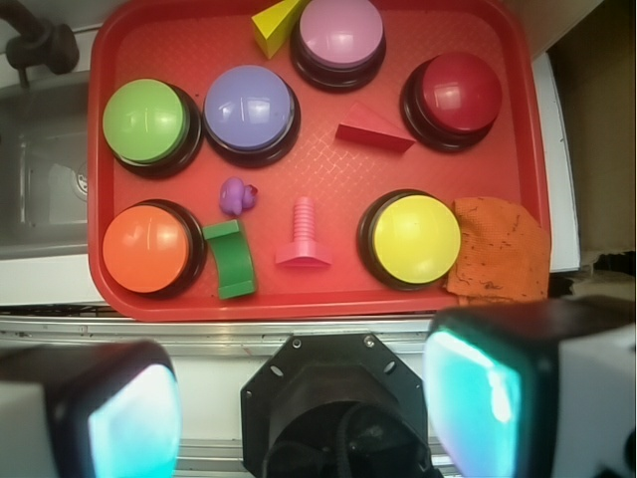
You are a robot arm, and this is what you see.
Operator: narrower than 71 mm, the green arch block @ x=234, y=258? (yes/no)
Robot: Yes.
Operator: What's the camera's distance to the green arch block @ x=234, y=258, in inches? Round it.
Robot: Approx. 11 in.
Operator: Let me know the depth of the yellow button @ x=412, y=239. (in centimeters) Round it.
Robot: Approx. 26 cm.
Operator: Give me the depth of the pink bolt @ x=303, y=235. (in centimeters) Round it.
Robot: Approx. 28 cm.
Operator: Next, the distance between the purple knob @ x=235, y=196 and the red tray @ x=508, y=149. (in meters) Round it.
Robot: Approx. 0.26 m.
